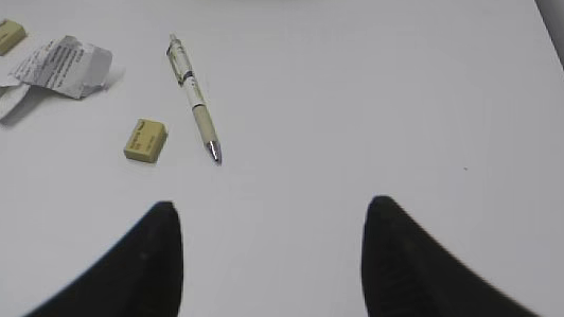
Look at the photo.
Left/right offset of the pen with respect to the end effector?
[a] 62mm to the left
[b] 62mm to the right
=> [a] 62mm to the left
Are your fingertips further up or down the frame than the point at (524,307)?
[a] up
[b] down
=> [a] up
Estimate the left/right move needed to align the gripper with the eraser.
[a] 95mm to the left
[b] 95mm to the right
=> [a] 95mm to the left
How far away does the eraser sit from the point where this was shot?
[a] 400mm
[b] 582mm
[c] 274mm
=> [a] 400mm
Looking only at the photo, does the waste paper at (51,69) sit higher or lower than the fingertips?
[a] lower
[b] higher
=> [b] higher
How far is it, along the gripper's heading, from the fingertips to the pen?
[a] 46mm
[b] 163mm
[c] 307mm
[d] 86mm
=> [c] 307mm
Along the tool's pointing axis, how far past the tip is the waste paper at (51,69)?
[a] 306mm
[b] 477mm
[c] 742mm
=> [a] 306mm
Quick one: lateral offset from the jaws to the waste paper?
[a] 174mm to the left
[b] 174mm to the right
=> [a] 174mm to the left
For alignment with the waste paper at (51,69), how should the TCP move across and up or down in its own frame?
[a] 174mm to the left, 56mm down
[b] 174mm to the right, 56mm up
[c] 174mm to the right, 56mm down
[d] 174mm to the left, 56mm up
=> [a] 174mm to the left, 56mm down
